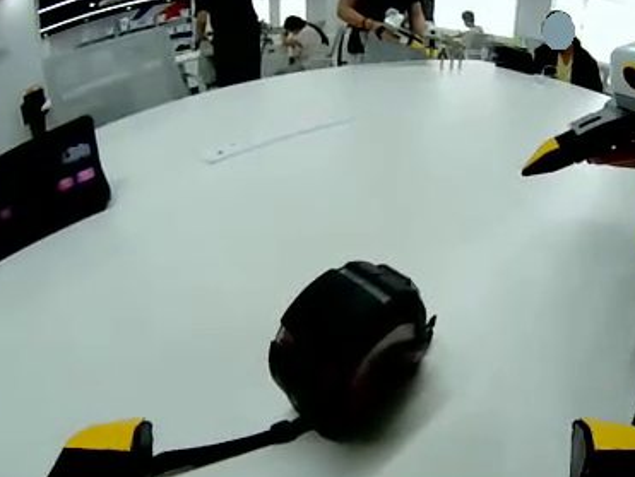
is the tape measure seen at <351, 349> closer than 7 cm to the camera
nope

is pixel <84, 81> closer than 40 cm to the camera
nope

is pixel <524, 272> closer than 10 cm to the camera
nope

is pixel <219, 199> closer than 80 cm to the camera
yep

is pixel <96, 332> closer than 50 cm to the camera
yep

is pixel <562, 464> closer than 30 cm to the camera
yep

